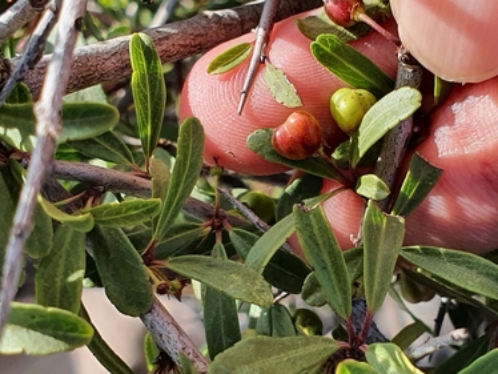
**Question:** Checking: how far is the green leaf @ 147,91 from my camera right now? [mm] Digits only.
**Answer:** 101

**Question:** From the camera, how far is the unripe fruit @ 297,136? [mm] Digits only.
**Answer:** 106

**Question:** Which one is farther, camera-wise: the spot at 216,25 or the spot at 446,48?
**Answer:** spot at 216,25

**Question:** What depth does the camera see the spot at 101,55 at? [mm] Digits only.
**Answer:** 115

